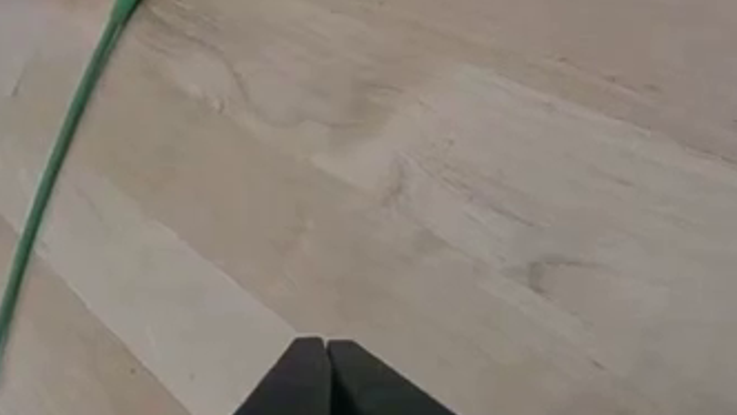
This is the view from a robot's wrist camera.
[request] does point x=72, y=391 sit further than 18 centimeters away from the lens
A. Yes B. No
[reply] A
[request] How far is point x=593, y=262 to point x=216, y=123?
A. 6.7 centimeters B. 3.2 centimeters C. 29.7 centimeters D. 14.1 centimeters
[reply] D
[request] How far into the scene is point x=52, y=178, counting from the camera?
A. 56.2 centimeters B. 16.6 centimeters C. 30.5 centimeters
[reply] C
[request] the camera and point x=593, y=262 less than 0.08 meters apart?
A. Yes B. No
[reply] B
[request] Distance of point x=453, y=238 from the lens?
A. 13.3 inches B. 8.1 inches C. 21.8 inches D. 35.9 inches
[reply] B
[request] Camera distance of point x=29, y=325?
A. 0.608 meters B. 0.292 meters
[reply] B
